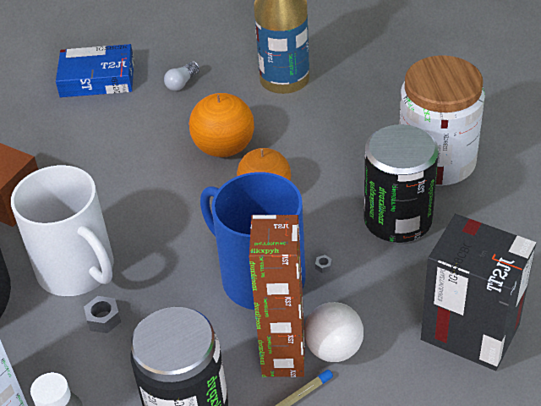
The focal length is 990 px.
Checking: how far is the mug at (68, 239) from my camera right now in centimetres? 97.6 cm, roughly.
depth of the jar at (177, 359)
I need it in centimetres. Roughly 83.6 cm from the viewpoint.
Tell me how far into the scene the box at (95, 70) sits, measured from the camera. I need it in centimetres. Close to 125.5 cm.
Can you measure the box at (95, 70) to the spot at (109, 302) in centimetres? Approximately 37.1 cm.
